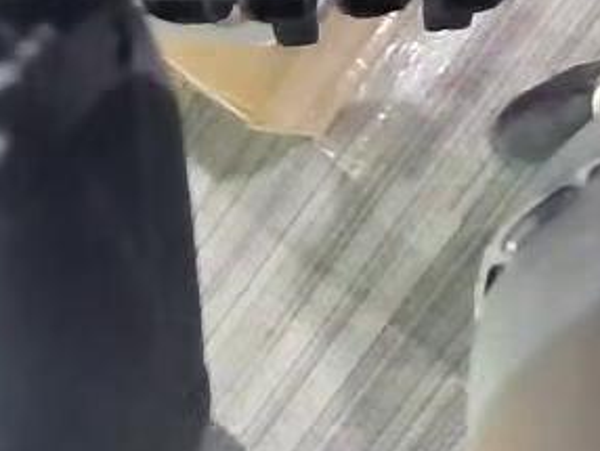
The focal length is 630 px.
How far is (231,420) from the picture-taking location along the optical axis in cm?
70.2

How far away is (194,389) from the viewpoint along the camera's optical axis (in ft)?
0.225

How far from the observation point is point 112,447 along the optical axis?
53 millimetres

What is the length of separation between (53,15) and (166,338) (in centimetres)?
3.1

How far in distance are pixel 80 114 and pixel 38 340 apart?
1.7 centimetres

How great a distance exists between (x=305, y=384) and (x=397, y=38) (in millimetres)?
362

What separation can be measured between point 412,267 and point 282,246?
13.2 centimetres

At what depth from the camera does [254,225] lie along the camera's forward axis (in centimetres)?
66.5

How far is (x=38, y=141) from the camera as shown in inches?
1.78

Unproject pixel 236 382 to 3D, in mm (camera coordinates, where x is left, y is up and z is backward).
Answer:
(69, -164, -695)

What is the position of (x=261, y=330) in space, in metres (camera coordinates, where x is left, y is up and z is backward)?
(0.041, -0.108, -0.680)

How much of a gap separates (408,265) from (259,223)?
156 millimetres

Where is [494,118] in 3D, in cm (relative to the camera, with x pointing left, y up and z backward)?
(-18.1, 10.0, -59.3)

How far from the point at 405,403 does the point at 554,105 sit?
31.7 centimetres

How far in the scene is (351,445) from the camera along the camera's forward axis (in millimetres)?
674

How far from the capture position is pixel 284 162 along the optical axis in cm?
64.8

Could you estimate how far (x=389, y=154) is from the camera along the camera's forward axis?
0.621 metres

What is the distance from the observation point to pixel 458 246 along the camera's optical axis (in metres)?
0.619
